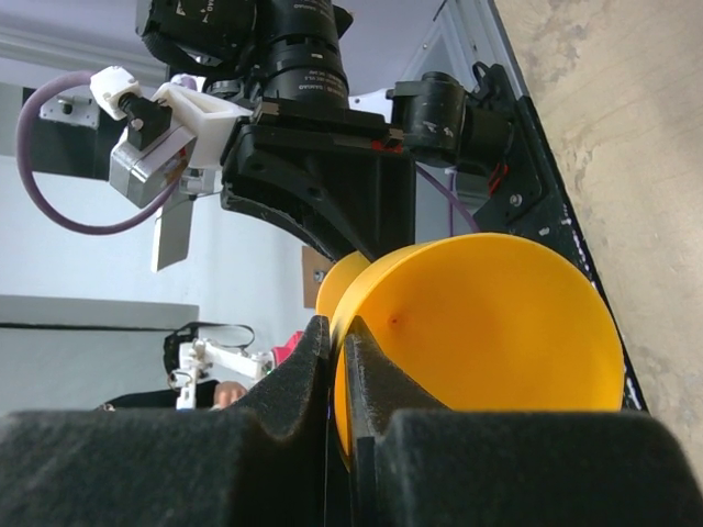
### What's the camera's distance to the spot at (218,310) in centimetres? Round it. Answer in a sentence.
The depth of the spot at (218,310) is 276 centimeters.

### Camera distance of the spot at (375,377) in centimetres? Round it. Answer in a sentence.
Measured from the camera, the spot at (375,377) is 9 centimeters away.

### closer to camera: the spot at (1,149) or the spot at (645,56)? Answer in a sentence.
The spot at (1,149) and the spot at (645,56) differ in depth, and the closer of them is the spot at (645,56).

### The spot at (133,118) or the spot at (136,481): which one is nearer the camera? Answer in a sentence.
Of the spot at (133,118) and the spot at (136,481), the one in front from the camera's view is the spot at (136,481).

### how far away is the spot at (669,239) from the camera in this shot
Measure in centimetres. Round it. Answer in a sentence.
The distance from the camera to the spot at (669,239) is 38 centimeters.

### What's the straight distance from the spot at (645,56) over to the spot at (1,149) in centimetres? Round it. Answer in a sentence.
The spot at (1,149) lies at a distance from the spot at (645,56) of about 322 centimeters.

